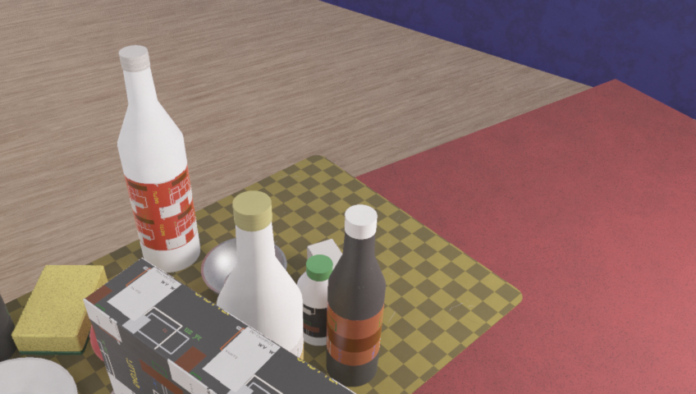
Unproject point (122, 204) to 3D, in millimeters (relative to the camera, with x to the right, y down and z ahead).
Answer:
(-746, 26, 2107)

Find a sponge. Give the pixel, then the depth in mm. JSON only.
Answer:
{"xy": [58, 311], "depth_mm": 744}

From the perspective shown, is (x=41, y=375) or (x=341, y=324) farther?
(x=41, y=375)

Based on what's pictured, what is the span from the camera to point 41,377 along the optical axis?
2.298 ft

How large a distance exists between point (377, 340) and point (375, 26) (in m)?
2.773

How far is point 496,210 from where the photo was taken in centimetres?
97.2

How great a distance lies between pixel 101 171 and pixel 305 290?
1742 mm

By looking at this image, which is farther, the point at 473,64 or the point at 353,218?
the point at 473,64

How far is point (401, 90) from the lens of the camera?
2.759 m

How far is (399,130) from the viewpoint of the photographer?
2.516m

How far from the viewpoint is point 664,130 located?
3.832ft

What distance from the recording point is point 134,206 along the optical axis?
0.789m

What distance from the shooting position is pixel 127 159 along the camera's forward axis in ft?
2.417

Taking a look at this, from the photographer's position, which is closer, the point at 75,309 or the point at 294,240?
the point at 75,309

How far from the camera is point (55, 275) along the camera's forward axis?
787 millimetres

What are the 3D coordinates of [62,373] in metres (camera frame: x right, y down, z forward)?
(-0.312, 0.193, 0.696)

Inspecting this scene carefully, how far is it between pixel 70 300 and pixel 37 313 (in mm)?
37

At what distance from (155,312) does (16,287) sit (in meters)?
1.624
